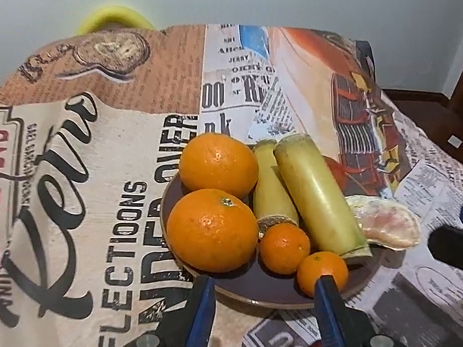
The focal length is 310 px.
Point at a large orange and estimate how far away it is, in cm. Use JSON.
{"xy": [211, 229], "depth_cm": 19.2}
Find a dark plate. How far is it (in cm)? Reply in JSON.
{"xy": [250, 284], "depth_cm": 21.0}
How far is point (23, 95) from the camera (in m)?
0.305
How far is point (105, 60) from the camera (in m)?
0.371
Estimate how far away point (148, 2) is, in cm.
94.1
